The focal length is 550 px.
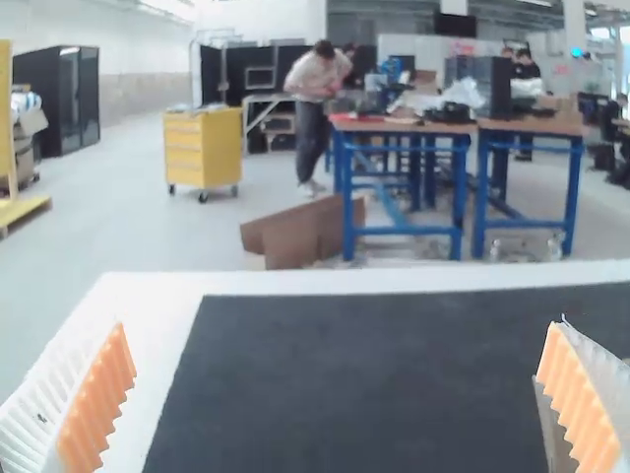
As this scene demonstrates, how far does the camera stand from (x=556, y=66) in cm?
680.6

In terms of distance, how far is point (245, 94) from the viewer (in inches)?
283.47

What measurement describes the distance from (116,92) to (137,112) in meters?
0.539

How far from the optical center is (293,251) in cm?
299.6

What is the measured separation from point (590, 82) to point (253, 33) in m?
5.056

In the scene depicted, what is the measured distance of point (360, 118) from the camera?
9.807 feet

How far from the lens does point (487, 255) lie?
3.304m

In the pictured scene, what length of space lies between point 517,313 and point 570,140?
8.345ft

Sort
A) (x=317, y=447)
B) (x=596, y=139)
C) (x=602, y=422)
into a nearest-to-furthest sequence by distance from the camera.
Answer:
(x=602, y=422) < (x=317, y=447) < (x=596, y=139)

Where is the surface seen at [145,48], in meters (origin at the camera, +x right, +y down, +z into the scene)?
(-3.093, -3.138, 7.617)

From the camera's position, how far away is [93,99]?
6.811 m

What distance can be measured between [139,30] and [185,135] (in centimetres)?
430.4

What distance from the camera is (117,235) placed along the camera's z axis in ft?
11.745

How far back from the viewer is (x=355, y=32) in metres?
7.293

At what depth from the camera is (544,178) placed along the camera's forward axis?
5.467 m

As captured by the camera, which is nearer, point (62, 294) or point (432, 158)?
point (62, 294)

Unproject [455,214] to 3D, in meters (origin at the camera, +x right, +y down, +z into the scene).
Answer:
(0.700, -0.193, 3.235)

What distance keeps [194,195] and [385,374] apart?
4.141 meters

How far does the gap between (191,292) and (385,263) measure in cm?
210.7

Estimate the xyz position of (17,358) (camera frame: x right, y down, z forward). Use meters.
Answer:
(-1.419, 0.492, 1.935)

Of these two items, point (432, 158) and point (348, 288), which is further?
point (432, 158)

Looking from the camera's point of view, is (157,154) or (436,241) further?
(157,154)

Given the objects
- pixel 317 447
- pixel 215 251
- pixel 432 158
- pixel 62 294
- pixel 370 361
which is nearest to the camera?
pixel 317 447
